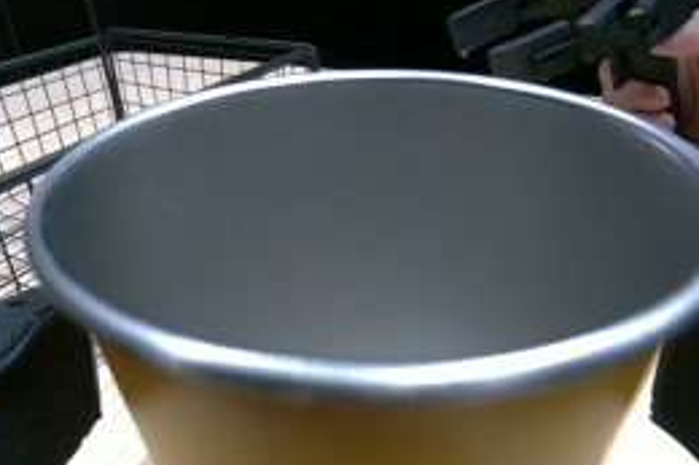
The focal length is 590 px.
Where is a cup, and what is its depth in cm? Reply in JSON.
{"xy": [385, 329], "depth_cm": 12.7}
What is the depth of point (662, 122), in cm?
34.4
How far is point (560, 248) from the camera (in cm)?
10.1
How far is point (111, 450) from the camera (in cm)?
18.0
